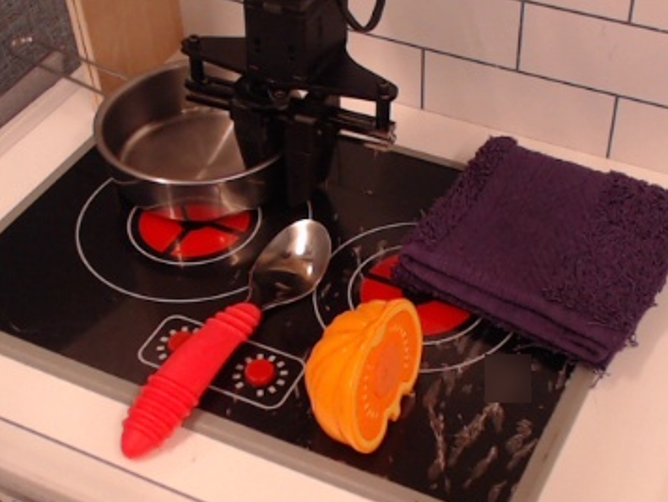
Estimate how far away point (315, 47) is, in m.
0.492
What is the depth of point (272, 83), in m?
0.494
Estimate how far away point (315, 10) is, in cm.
48.1
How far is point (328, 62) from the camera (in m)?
0.503
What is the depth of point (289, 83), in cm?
49.3
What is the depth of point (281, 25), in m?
0.477
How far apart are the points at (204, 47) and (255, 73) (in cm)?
3.1
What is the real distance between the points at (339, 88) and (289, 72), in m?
0.023
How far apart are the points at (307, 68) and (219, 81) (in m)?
0.054
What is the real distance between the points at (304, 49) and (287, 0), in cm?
2.2
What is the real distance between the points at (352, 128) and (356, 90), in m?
0.021
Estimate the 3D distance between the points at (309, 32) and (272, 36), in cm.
1.6
